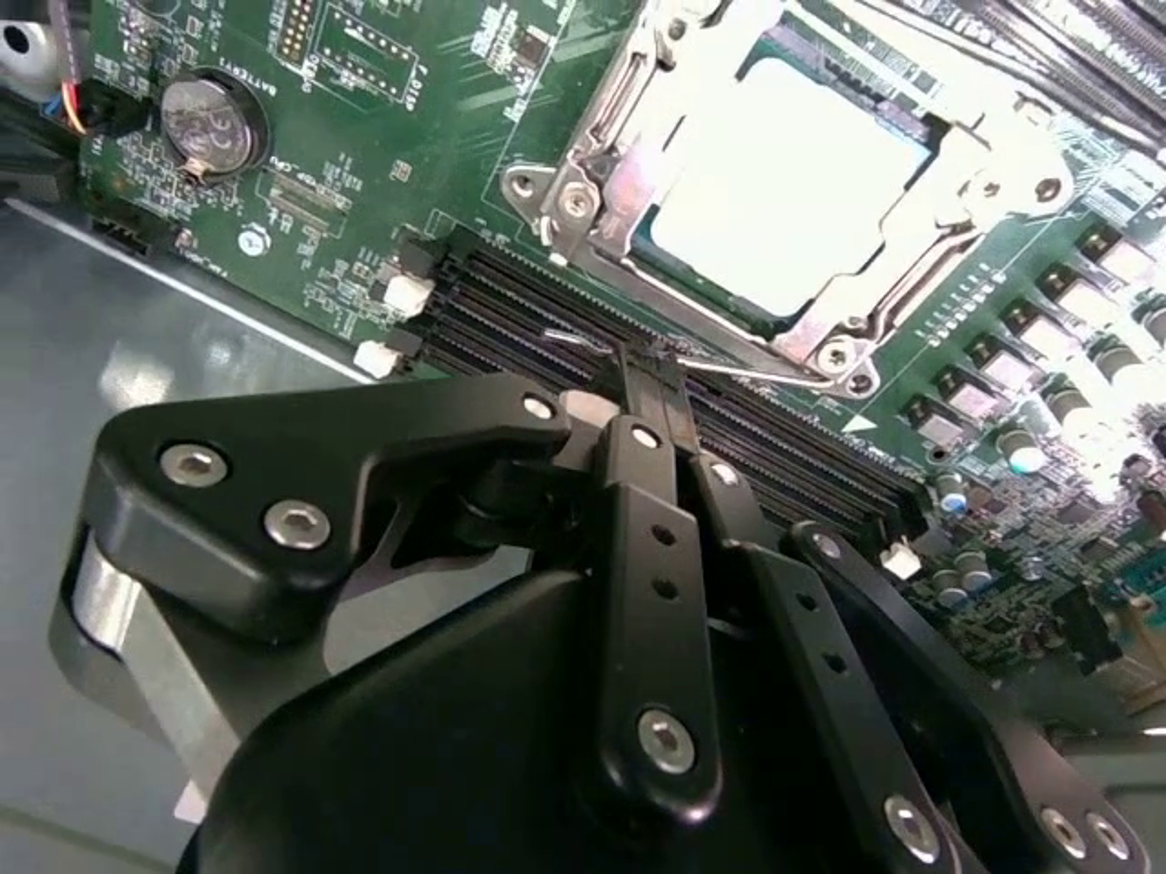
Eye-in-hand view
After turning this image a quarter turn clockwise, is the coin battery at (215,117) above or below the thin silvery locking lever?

above

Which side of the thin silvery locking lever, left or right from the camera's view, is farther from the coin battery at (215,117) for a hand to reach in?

right

